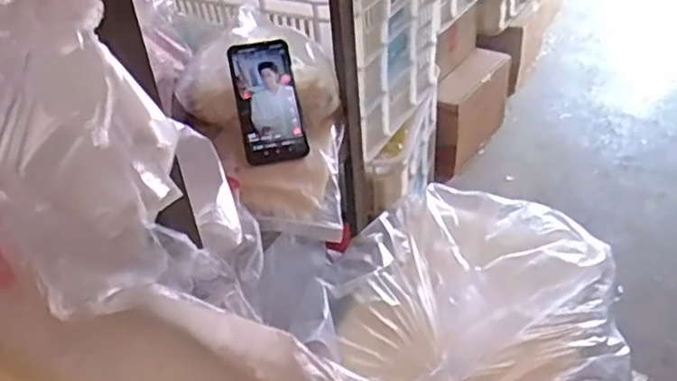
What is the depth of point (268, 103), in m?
0.775
